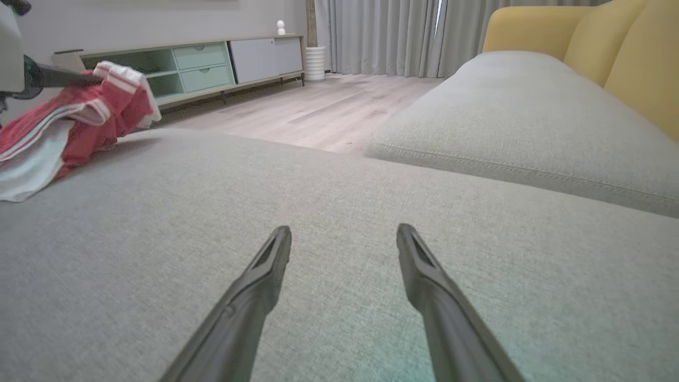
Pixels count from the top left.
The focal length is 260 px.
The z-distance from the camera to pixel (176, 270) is 16 cm.
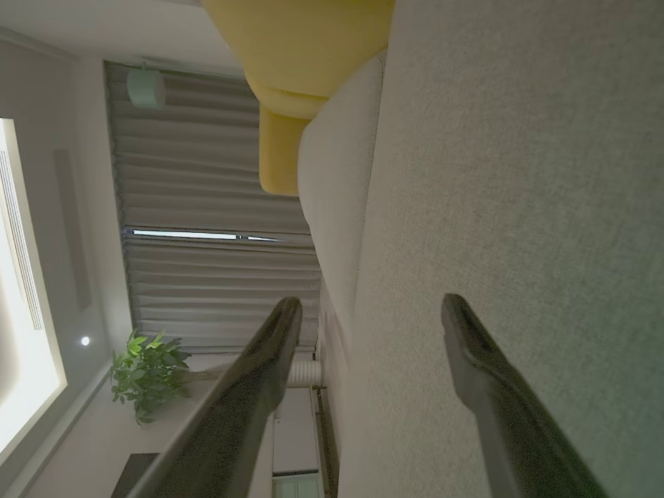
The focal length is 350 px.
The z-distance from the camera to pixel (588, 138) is 11 cm.
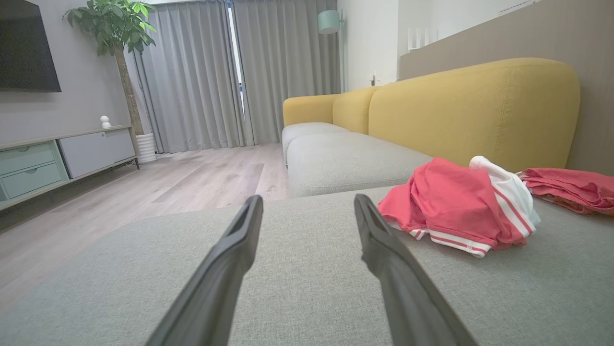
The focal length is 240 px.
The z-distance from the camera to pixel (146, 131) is 348 cm.
